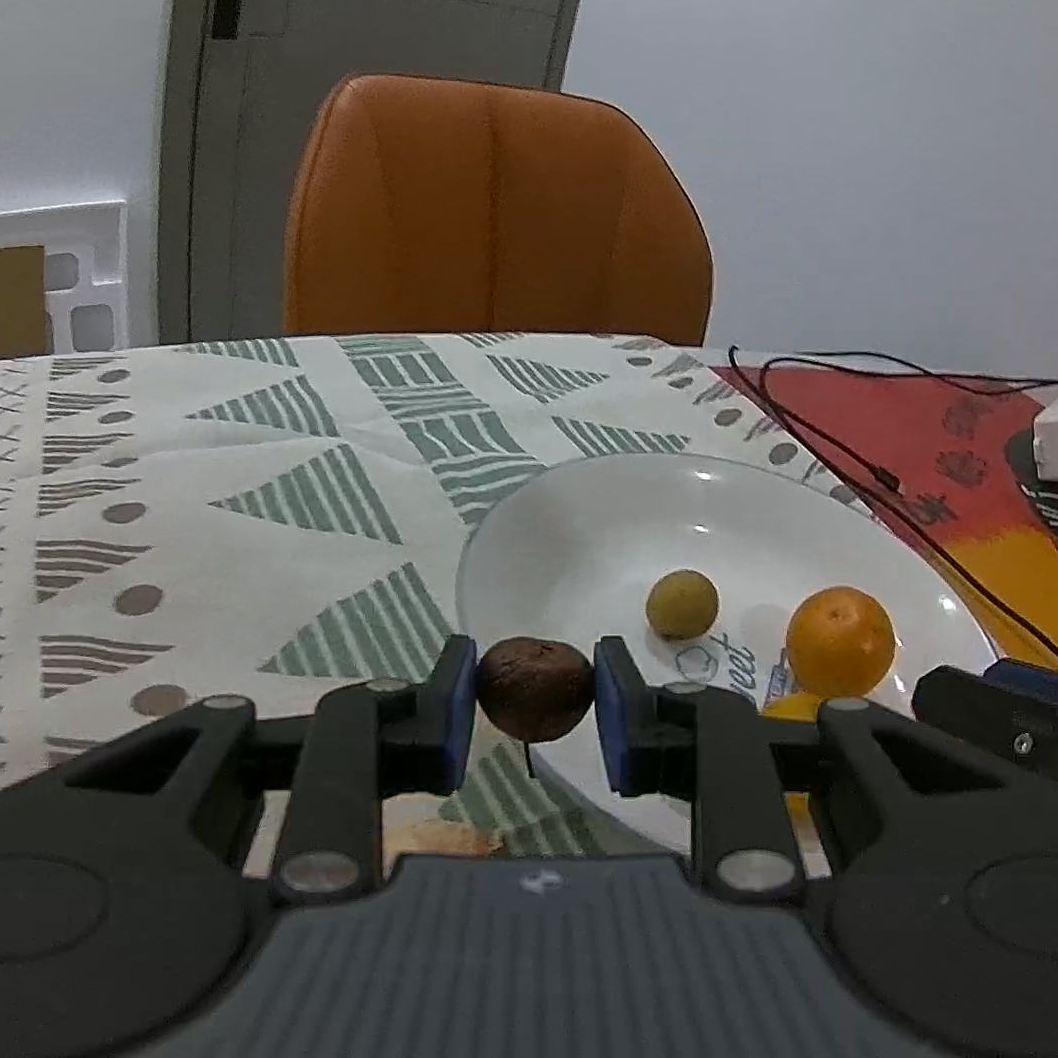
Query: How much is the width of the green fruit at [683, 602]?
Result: 1.1 inches or so.
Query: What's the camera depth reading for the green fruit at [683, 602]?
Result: Around 10.4 inches.
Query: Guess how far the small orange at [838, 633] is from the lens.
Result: I'd say 9.6 inches.
